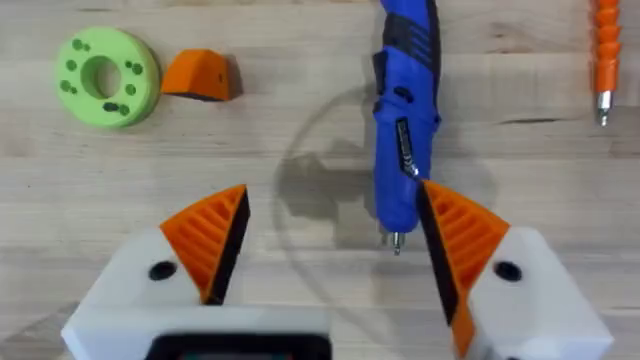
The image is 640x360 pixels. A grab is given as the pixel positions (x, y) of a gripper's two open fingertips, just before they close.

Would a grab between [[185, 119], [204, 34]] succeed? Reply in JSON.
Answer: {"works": true}

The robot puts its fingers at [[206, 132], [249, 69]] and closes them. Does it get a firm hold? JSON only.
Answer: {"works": false, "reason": "slips"}

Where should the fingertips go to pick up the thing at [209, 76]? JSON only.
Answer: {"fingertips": [[149, 73], [236, 78]]}

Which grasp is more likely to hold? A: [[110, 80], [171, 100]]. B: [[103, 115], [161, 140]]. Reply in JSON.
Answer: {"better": "A", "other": "finger_hits_object"}

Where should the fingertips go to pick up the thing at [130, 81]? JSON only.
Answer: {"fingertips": [[114, 76], [121, 19]]}

